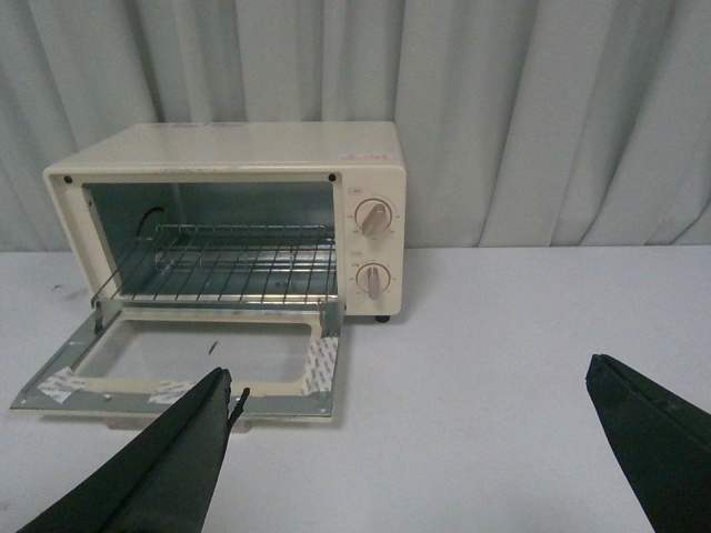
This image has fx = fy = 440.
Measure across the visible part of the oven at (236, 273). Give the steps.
Actual size ≈ 34.3 cm
Edges: (83, 275), (401, 272)
Size in pixels = √((401 - 83)² + (275 - 272)²) = 318 px
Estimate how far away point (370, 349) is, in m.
0.50
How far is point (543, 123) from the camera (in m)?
0.57
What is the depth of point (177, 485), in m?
0.08
